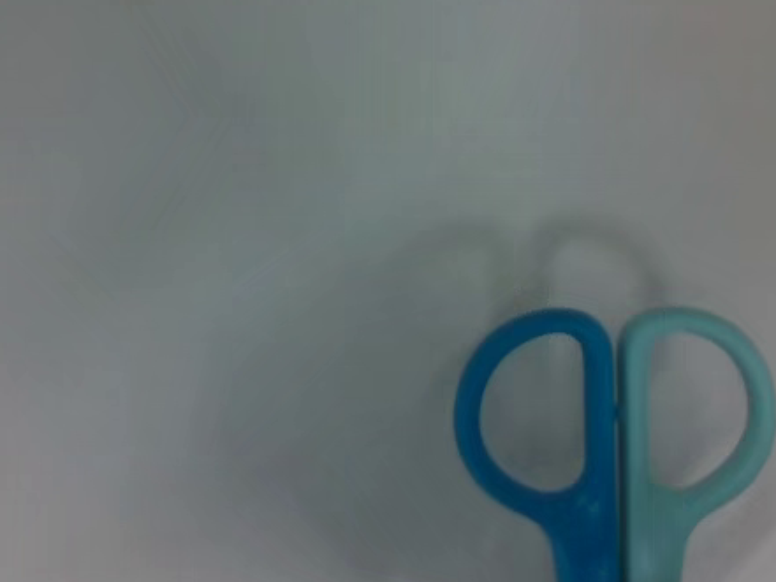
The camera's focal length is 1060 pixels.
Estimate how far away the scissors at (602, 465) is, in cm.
18.7
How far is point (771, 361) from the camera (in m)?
0.200
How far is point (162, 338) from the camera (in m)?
0.202
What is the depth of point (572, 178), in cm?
20.3
